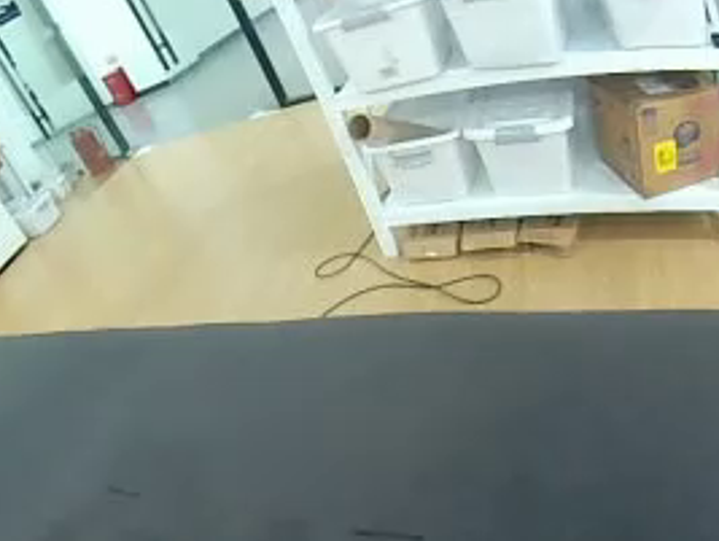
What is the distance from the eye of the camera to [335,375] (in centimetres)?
41.4

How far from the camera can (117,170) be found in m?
4.070

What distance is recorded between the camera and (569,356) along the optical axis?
13.97 inches

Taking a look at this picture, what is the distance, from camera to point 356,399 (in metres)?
0.387

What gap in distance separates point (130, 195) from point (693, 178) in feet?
10.284

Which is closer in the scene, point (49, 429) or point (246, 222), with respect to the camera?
point (49, 429)

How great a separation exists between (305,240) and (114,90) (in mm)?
3029

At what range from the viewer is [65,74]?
405.7 centimetres

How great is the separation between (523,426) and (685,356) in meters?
0.119

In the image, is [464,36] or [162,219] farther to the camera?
[162,219]

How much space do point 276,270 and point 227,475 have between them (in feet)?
5.340

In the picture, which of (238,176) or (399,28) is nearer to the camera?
(399,28)

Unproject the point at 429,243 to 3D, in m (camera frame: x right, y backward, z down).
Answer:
(0.205, -1.679, -0.082)

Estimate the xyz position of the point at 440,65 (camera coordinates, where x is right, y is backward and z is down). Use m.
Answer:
(0.196, -1.322, -0.506)

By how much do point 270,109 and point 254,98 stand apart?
21.2cm

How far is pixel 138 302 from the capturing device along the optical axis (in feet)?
7.229

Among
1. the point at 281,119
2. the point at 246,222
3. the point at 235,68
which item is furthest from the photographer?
the point at 235,68

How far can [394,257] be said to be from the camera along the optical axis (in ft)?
5.821

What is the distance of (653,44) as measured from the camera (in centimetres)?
110.9

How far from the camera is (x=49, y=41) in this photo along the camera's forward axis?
3.878m

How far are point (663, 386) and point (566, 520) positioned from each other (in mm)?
109

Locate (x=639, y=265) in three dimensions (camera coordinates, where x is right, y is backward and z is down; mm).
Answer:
(737, -1386, -43)

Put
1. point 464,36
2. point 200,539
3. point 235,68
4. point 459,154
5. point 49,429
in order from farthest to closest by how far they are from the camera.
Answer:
point 235,68
point 459,154
point 464,36
point 49,429
point 200,539
